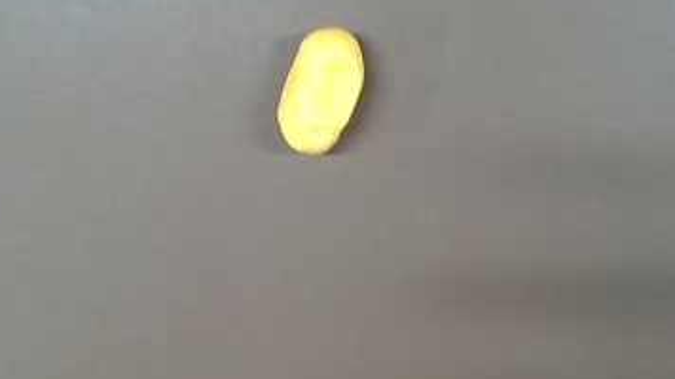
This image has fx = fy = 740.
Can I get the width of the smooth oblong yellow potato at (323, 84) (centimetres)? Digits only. 5.2
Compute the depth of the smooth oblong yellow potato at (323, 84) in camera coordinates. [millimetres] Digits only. 523
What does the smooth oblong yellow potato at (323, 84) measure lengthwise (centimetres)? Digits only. 9.2
